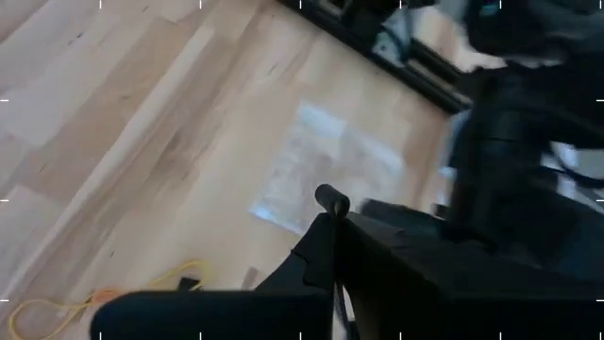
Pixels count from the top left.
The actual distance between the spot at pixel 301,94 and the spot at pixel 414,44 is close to 21cm.
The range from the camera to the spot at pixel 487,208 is 20cm.
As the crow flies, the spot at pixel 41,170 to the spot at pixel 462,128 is 36cm.
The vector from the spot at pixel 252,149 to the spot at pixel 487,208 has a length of 24cm.
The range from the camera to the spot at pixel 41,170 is 28cm.
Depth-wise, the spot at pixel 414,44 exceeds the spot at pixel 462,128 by 23cm.
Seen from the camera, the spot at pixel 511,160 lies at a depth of 20cm.
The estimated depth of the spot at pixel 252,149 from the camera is 35cm.
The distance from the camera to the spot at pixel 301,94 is 39cm.
